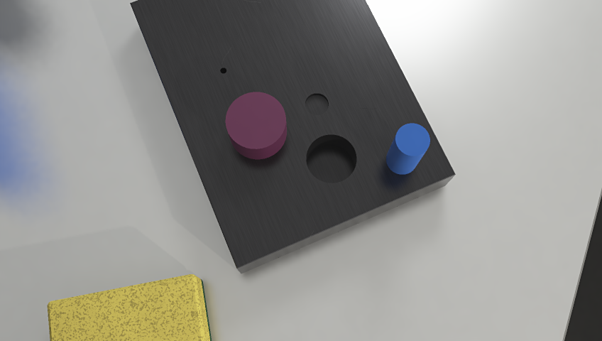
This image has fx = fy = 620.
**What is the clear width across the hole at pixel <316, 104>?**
16 millimetres.

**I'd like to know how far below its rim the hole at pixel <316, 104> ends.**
3 millimetres.

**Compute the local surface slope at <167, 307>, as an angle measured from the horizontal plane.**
0°.

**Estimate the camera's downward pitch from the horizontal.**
75°.

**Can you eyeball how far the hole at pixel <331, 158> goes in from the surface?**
22 millimetres.

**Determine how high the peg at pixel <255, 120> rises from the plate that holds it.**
23 millimetres.

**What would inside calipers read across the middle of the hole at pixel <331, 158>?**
34 millimetres.

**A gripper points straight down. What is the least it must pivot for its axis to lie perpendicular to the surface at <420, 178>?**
0°.

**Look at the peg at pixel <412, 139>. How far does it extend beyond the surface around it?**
43 millimetres.

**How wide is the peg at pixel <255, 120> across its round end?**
39 millimetres.

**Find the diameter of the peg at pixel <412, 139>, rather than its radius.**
21 millimetres.

